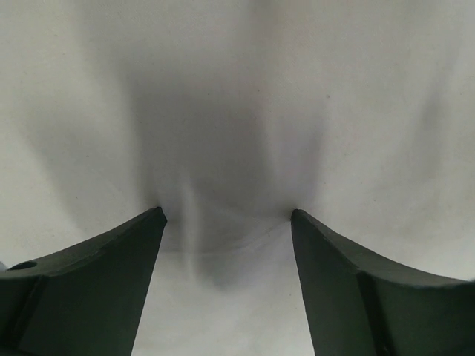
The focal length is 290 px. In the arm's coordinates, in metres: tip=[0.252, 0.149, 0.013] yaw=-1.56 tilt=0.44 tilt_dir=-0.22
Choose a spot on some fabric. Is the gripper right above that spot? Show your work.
Fabric: at (230, 114)
Where the gripper would land: (224, 207)
Gap right in the image: about 0.004 m
Gap up in the image: about 0.050 m
Image right, in the arm's axes = (cos(yaw), sin(yaw)) = (cos(-1.56), sin(-1.56)) = (0.011, -1.000)
Image up, in the arm's axes = (-sin(yaw), cos(yaw)) = (1.000, 0.011)
Move = gap right * image right + gap up * image up = 0.004 * (0.011, -1.000) + 0.050 * (1.000, 0.011) = (0.050, -0.003) m
Target = tip + move = (0.252, 0.149) + (0.050, -0.003) = (0.302, 0.146) m
Length of the move = sqrt(0.050^2 + (-0.003)^2) = 0.050 m
Lined up (within 0.02 m)? 0.050 >= 0.02, so no
